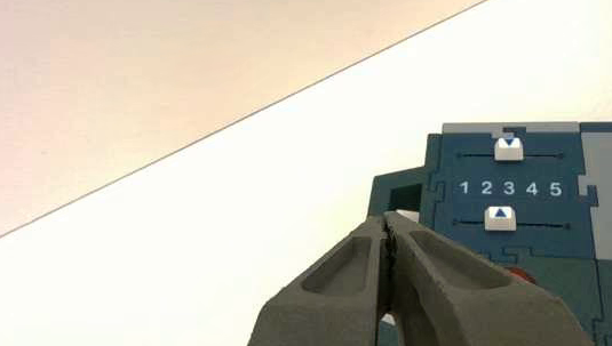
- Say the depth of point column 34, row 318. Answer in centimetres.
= 49.7
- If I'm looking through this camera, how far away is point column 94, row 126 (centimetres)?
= 51.7
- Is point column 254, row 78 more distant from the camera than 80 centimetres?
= no
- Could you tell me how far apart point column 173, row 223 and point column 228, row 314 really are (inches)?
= 4.9
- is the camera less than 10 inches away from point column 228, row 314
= no
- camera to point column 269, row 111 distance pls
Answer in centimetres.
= 56.9
